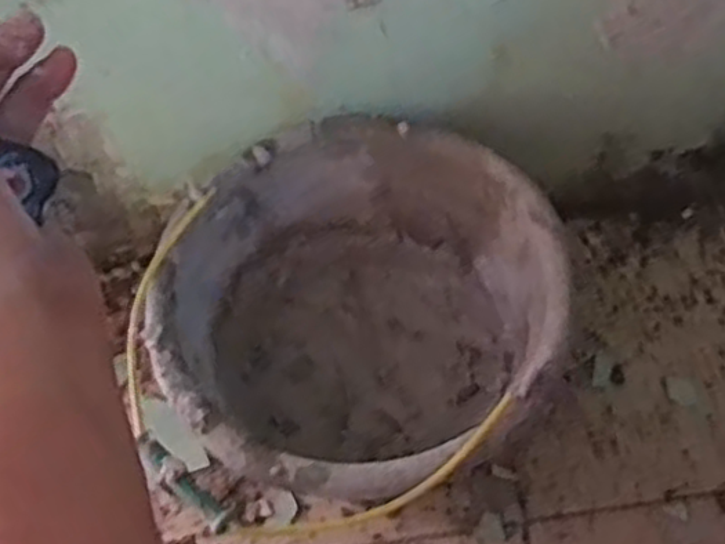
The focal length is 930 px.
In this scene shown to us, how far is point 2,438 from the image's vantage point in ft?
1.012

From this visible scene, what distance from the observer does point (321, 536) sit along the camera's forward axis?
76.3 centimetres

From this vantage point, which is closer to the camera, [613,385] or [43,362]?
[43,362]

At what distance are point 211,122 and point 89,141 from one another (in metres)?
0.094

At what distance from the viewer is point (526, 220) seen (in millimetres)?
670

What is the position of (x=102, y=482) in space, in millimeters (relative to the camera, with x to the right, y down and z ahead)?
(-92, 75, 337)

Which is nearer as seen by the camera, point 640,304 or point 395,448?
point 395,448

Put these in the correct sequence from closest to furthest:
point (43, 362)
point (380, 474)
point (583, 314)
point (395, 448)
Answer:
1. point (43, 362)
2. point (380, 474)
3. point (395, 448)
4. point (583, 314)

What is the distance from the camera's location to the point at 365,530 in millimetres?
767

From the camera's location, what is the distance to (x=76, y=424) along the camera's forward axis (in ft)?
1.076

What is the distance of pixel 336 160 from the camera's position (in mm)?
744

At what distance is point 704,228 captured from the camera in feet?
2.952

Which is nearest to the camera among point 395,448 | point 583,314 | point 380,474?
point 380,474

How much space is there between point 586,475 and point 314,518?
0.230 m

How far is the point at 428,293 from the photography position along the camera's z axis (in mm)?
827

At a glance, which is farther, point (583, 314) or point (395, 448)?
point (583, 314)

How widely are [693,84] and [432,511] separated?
1.343ft

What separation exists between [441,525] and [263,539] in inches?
5.76

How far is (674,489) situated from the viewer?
781 millimetres

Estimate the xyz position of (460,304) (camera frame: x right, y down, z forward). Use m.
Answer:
(0.087, 0.028, 0.818)

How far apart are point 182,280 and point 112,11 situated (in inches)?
7.37

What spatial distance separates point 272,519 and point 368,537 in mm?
80

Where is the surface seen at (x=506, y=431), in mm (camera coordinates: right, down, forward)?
(90, 100, 584)
